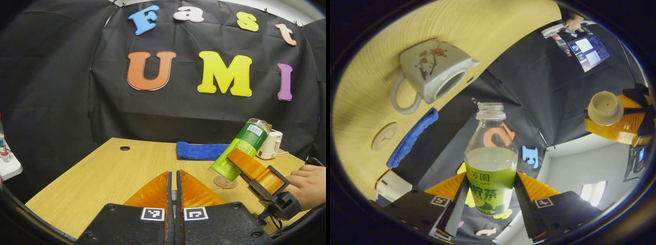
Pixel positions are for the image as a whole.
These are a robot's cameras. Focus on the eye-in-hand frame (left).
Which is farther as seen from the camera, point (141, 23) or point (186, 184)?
point (141, 23)

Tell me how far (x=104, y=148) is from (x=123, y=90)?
410 mm

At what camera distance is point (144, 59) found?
748mm

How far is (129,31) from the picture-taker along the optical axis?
0.743 m

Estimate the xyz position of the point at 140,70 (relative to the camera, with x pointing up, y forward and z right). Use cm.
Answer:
(36.4, 75.3, -14.2)

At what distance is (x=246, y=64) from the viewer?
0.611 metres

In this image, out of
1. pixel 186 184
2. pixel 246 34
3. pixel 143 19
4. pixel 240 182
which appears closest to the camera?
pixel 186 184

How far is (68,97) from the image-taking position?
636 millimetres

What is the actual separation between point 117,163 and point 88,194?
218mm

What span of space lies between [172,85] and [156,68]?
0.532 feet

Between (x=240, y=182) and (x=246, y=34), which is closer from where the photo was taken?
(x=240, y=182)

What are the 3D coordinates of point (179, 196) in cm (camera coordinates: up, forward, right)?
(-6.7, 9.0, 1.3)

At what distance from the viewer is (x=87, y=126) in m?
0.795

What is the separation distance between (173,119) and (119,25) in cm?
93.3

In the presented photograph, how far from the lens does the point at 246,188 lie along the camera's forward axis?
0.318m

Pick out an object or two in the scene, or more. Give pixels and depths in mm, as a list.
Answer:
- wooden table (106,177): 379 mm
- white appliance (271,144): 456 mm

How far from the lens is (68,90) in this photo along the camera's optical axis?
24.38 inches

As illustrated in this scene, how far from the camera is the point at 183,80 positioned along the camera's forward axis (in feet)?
2.331
